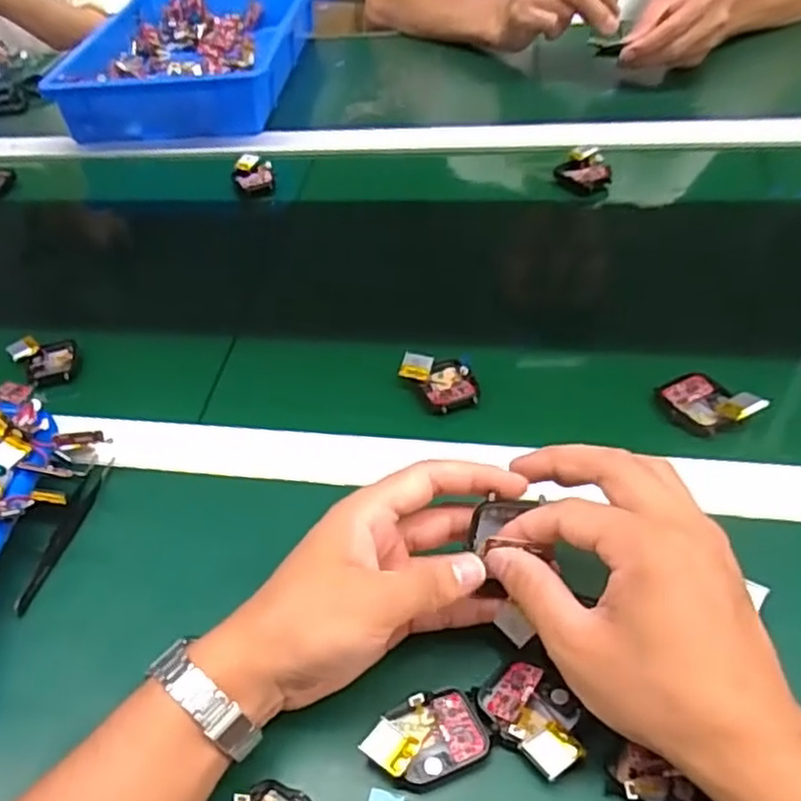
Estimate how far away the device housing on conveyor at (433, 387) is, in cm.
46.3
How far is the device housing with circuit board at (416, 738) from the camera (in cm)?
31.6
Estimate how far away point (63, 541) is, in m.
0.426
